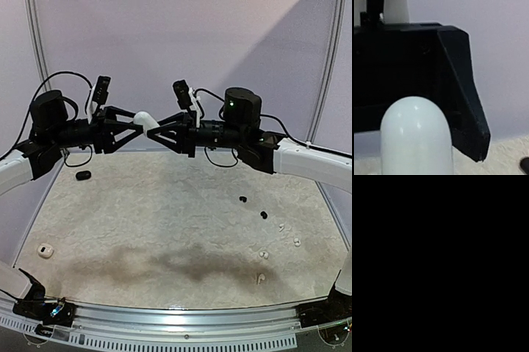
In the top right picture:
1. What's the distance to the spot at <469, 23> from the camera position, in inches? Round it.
24 inches
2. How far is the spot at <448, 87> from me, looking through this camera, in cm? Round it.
15 centimetres
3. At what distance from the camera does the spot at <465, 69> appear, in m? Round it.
0.14 metres
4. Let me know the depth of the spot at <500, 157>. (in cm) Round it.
65 centimetres
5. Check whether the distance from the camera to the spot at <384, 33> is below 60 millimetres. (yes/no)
No
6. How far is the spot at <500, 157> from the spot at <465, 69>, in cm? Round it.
57 centimetres
